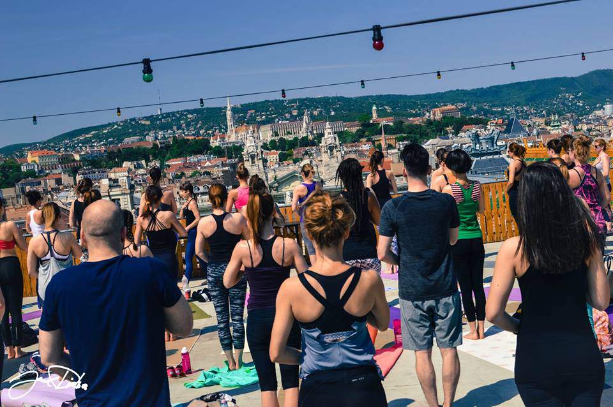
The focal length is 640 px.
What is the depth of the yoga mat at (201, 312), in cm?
797.1
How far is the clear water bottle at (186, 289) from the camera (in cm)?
899.2
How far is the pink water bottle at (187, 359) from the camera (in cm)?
556.2
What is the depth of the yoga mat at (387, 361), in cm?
544.7
